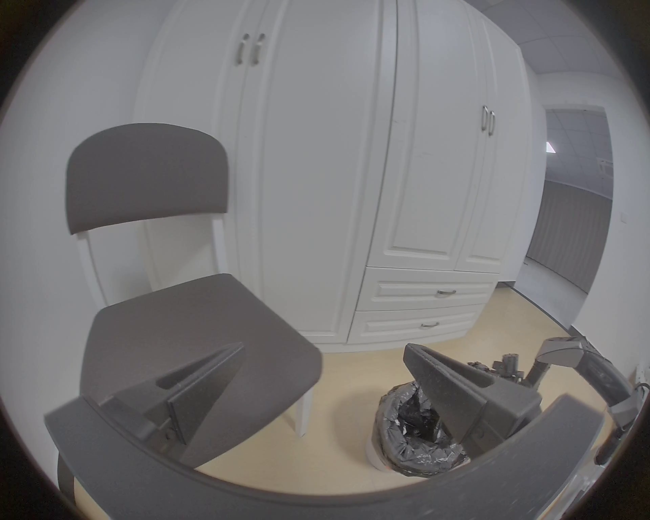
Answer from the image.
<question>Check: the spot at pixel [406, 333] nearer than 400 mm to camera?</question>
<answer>no</answer>
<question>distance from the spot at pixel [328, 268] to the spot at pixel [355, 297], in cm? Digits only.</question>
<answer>15.3</answer>
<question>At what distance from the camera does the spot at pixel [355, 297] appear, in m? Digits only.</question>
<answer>0.605</answer>
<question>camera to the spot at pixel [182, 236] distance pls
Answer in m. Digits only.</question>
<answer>0.448</answer>
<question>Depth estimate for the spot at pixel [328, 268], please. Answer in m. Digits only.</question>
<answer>0.548</answer>
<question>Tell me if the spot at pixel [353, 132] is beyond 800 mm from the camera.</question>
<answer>no</answer>
